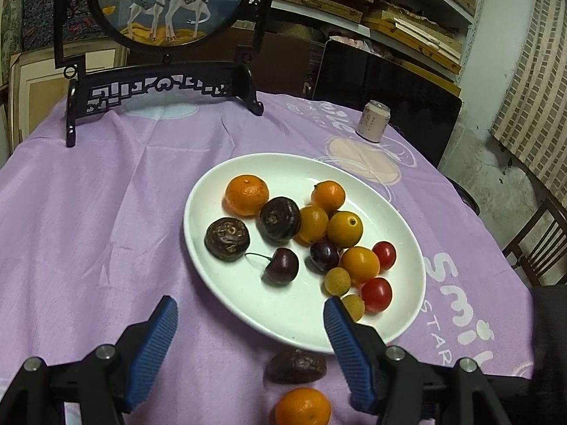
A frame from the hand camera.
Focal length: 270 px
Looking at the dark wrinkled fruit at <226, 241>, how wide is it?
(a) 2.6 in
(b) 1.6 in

b

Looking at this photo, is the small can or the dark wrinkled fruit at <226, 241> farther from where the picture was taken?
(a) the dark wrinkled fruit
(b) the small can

b

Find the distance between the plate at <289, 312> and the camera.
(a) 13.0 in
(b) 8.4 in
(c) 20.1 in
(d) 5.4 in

b

